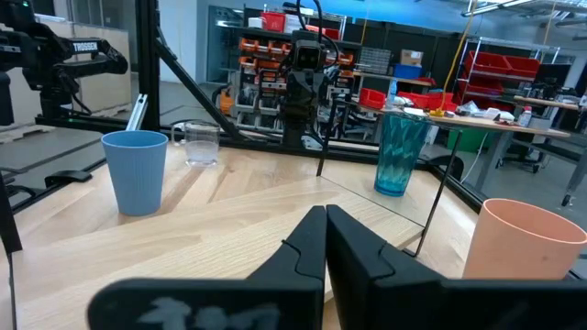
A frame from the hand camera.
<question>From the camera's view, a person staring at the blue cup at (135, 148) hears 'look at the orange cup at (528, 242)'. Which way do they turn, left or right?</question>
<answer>right</answer>
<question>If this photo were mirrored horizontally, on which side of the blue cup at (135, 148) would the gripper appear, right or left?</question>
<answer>left</answer>
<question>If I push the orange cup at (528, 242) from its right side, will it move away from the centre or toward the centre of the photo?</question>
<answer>toward the centre</answer>
